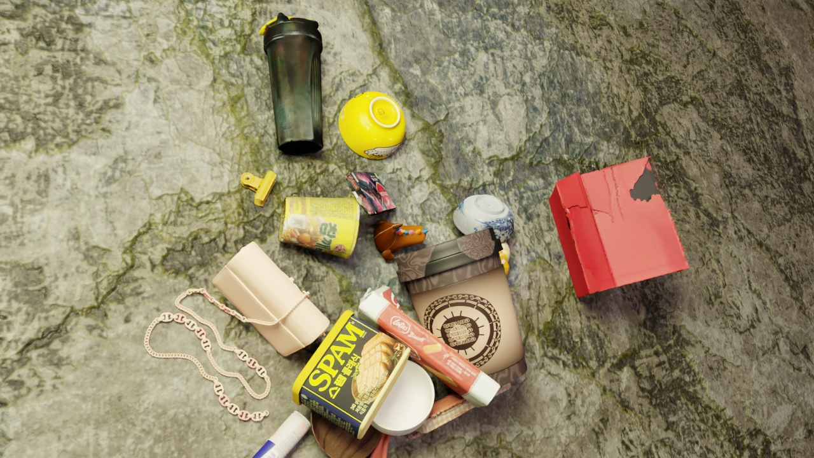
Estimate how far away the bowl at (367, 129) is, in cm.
99.9
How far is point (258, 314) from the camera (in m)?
0.71
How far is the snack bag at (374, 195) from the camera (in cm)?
92.6
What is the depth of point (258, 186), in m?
0.86
